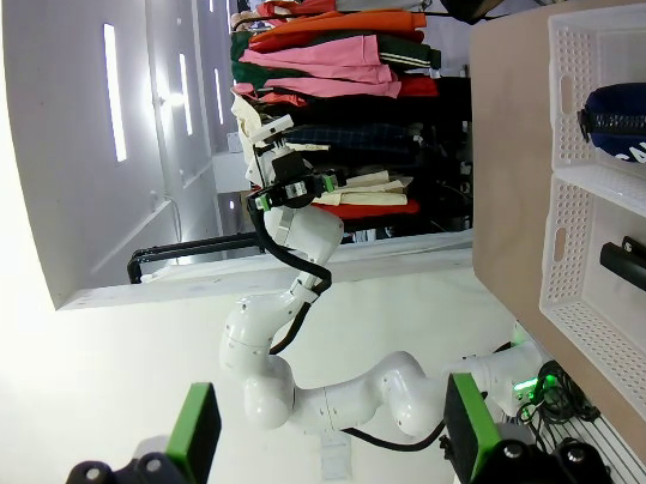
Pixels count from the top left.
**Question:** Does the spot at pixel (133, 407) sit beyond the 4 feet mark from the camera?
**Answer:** yes

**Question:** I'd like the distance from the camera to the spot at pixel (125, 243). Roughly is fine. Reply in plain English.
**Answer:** The estimated depth of the spot at pixel (125, 243) from the camera is 9 feet.

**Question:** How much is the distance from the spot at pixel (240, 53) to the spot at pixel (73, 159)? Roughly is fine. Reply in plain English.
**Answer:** The segment joining the spot at pixel (240, 53) and the spot at pixel (73, 159) has a length of 4 feet.

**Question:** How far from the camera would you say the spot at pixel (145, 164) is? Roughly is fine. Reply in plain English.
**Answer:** The spot at pixel (145, 164) sits 11 feet from the camera.

